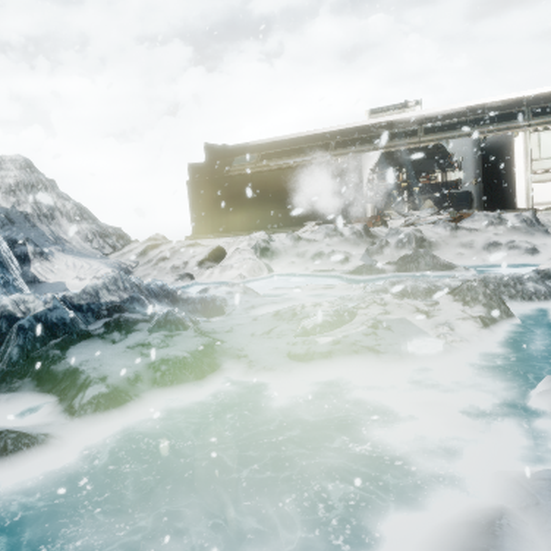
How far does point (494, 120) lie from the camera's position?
22.2 m

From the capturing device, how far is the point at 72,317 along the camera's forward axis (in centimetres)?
702

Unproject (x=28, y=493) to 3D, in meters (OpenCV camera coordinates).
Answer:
(-2.21, 1.94, 4.03)

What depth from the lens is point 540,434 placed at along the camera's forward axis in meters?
4.50

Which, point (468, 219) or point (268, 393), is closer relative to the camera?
point (268, 393)

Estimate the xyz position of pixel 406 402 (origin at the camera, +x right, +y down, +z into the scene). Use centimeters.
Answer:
(133, 131, 510)

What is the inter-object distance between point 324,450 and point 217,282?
10.2 meters

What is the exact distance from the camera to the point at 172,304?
360 inches

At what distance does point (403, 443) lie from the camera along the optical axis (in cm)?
445

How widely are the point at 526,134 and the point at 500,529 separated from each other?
1726cm

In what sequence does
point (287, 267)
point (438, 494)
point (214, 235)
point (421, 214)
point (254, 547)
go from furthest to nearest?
point (214, 235)
point (421, 214)
point (287, 267)
point (438, 494)
point (254, 547)

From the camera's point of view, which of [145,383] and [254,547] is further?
[145,383]

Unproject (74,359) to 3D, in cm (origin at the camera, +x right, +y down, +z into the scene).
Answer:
(-278, 115, 621)

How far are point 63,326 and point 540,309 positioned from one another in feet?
25.4

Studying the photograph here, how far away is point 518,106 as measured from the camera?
1912cm

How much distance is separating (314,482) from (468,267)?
34.6 feet

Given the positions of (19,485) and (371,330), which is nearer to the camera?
(19,485)

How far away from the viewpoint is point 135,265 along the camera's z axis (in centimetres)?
1745

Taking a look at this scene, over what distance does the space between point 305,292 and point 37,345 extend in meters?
6.42

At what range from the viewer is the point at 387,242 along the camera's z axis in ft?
49.2

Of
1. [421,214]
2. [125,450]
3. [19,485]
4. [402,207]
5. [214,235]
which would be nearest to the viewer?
[19,485]

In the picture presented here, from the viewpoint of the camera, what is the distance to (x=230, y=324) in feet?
27.2

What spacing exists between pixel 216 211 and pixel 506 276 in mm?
15495
